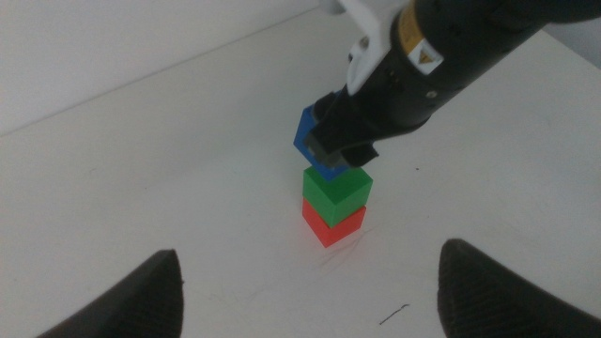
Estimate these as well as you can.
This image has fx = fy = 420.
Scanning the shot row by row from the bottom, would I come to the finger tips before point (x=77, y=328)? no
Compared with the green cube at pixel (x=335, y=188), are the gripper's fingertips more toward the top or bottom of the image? bottom
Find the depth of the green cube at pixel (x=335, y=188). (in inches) 16.1 in
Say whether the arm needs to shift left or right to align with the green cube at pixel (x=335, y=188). right
